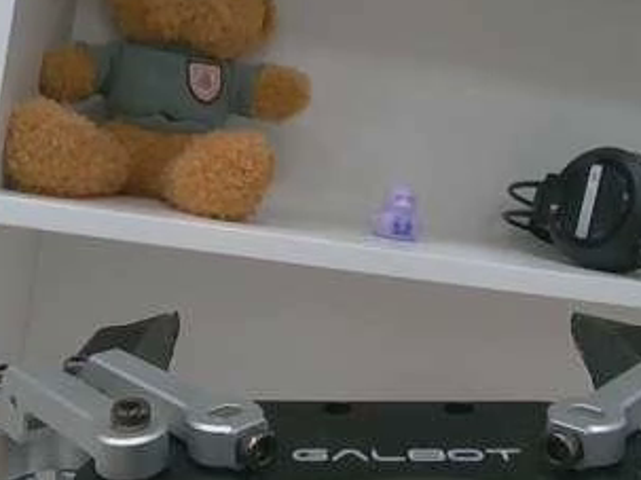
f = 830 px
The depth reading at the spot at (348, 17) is 79 centimeters.
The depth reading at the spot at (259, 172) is 60 centimeters.
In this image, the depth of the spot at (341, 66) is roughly 80 centimeters.
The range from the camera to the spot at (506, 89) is 83 centimeters.
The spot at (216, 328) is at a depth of 81 centimeters.
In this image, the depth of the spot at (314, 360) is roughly 83 centimeters.
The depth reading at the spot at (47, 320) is 79 centimeters.
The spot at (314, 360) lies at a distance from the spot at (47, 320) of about 26 centimeters.
